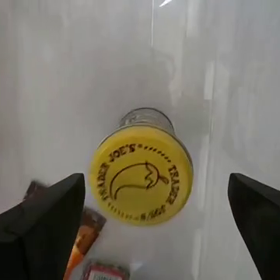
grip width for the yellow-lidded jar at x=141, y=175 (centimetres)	4.6
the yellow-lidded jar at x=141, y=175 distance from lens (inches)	4.5
